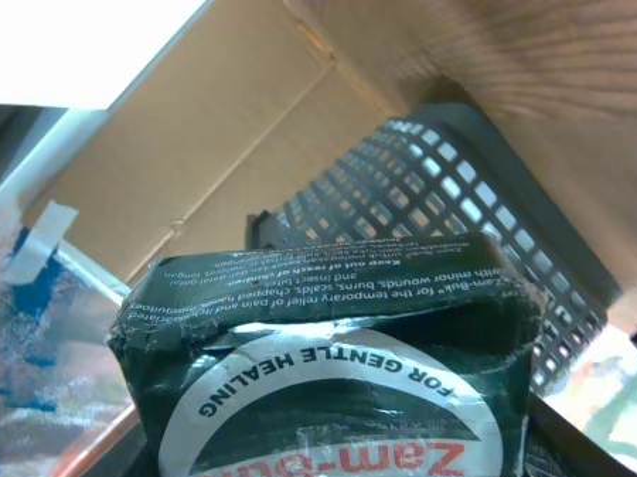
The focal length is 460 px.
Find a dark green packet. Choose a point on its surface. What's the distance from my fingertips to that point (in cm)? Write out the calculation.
Where the fingertips would meet: at (323, 421), depth ≈ 9.5 cm
Dark green packet: at (323, 360), depth ≈ 6.1 cm
Forward = object depth - fingertip depth = 6.1 - 9.5 = -3.4 cm
Right of the fingertips ≈ 0.0 cm
Down from the fingertips ≈ -2.1 cm
Total distance = sqrt(forward^2 + right^2 + down^2) = sqrt((-3.4)^2 + 0.0^2 + (-2.1)^2) = 4.0 cm
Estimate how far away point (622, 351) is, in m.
1.11
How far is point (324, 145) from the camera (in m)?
0.87
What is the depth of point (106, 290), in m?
0.88
